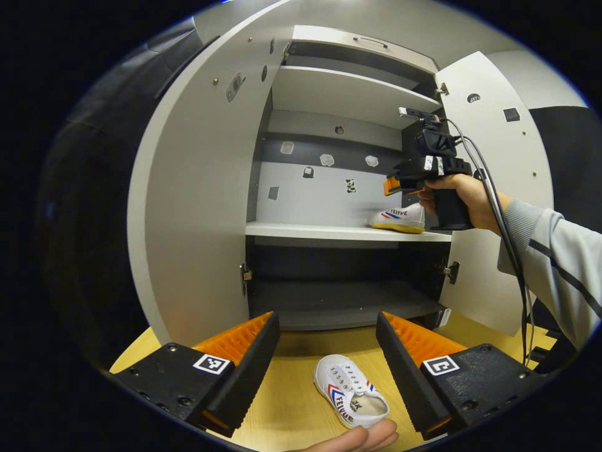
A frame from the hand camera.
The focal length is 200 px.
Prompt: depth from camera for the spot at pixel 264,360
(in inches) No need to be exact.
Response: 4 in.

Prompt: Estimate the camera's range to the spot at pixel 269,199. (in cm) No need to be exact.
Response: 59 cm.

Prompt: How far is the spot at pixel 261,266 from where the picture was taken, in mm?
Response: 572 mm.

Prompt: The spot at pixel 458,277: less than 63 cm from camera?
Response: Yes.

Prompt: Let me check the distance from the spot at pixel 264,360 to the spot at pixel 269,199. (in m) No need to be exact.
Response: 0.53 m.

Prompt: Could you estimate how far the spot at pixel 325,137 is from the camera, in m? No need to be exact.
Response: 0.59 m.

